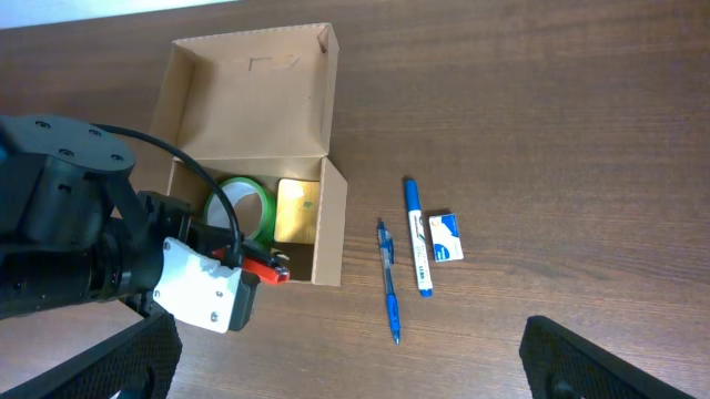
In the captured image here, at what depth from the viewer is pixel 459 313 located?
16.18 inches

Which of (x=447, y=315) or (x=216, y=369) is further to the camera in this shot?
(x=216, y=369)

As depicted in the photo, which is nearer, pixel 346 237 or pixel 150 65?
pixel 346 237

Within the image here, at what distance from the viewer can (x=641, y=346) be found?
366 millimetres

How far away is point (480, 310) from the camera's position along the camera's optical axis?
16.02 inches

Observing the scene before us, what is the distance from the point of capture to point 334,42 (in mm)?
406

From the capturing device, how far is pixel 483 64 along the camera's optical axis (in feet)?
1.56

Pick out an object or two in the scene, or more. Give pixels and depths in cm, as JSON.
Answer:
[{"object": "container", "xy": [253, 105], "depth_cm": 42.1}]

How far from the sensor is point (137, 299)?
0.30m

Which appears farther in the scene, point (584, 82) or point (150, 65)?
point (150, 65)

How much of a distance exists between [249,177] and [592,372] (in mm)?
446

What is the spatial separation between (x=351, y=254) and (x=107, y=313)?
1.212 feet

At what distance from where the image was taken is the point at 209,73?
1.462 ft

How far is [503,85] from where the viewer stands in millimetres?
463

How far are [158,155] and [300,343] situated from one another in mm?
362

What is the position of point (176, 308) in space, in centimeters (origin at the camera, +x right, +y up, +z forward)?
(-13.3, -8.4, 27.3)

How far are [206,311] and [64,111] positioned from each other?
58.8 cm

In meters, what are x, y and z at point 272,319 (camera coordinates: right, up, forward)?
(-0.101, -0.155, 0.458)
